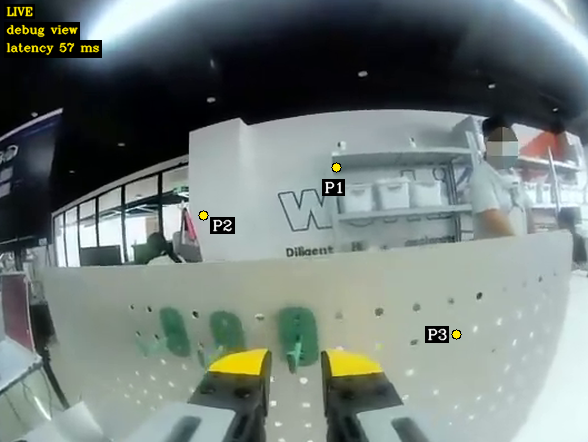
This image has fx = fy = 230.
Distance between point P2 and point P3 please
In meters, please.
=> approximately 2.82 m
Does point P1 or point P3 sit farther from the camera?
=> point P1
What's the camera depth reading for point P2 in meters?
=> approximately 2.67 m
